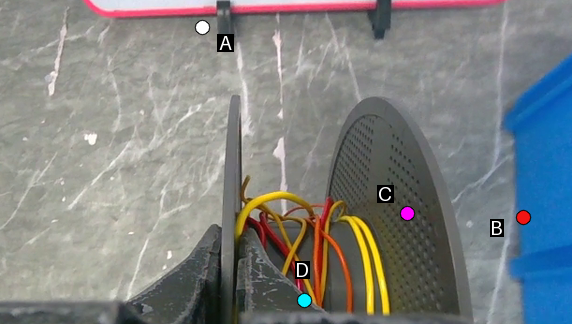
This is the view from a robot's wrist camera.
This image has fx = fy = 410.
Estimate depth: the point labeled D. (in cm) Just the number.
8.3
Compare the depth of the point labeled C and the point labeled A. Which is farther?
point labeled A
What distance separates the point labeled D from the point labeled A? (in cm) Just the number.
38.7
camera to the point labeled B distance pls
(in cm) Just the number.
35.8
